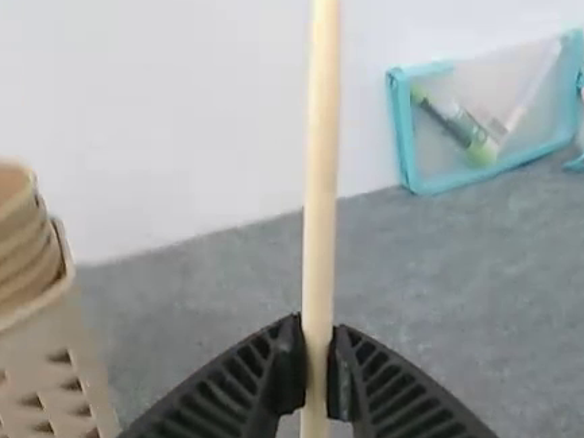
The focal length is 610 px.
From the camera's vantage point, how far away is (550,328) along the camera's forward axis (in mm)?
382

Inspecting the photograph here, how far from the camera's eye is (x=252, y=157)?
0.54 meters

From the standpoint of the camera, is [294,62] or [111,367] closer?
[111,367]

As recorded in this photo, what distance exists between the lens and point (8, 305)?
24.9 cm

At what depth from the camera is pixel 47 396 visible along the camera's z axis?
281 mm

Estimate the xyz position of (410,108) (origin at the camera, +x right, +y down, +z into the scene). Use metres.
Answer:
(0.104, -0.097, 0.530)

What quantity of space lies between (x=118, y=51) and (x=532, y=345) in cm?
36.2

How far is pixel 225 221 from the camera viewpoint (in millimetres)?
540

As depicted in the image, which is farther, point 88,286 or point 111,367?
point 88,286

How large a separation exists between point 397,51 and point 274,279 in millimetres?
231

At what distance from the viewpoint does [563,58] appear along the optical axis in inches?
22.08

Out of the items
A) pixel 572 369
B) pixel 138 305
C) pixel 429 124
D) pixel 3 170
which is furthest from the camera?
pixel 429 124

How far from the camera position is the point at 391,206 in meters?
0.52

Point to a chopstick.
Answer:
(320, 132)

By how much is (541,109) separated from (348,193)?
20.5 centimetres

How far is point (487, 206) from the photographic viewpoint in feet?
1.65

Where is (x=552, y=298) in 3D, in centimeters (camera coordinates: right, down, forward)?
(17.6, 5.4, 40.4)

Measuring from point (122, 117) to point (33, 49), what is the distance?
0.08m
